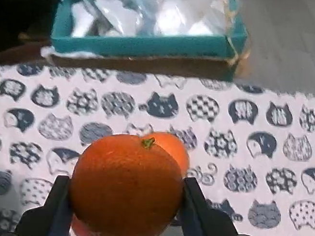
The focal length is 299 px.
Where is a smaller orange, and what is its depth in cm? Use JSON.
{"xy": [126, 190], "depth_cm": 10.0}
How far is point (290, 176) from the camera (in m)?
0.315
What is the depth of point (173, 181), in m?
0.105
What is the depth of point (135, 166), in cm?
10.3
